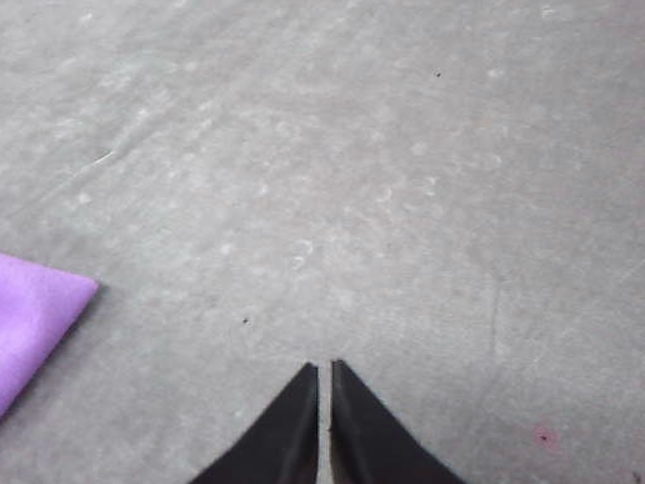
The spot at 355,288 sits 31.4 cm from the camera.
The distance from the camera to the spot at 239,330 comes out to 30.8 cm.
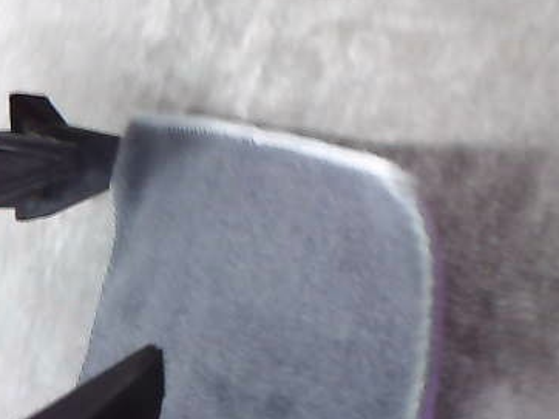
The spot at 396,71 sits 20.7 cm from the camera.
The distance from the camera to the spot at 210,173 comes out to 28.8 cm.
